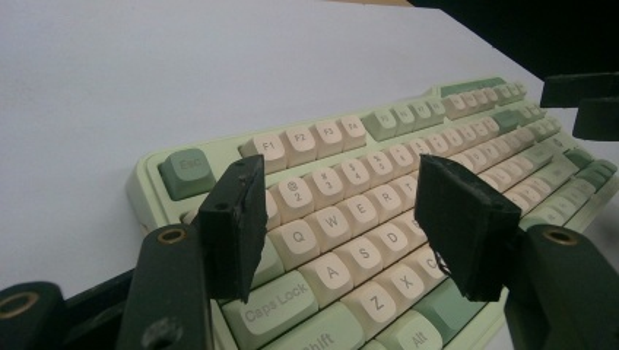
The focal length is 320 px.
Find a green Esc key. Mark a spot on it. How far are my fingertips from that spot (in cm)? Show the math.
Where the fingertips would meet: at (337, 181), depth ≈ 11.2 cm
Green Esc key: at (187, 177), depth ≈ 12.7 cm
Ahead = object depth - fingertip depth = 12.7 - 11.2 = 1.5 cm
Right of the fingertips ≈ -5.9 cm
Down from the fingertips ≈ -0.1 cm
Total distance = √(ahead² + right² + down²) = √(1.5² + (-5.9)² + (-0.1)²) = 6.1 cm
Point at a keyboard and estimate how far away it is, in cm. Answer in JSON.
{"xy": [354, 290], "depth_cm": 12.8}
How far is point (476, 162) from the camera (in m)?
0.212
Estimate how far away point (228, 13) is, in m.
0.313
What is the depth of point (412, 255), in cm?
14.8
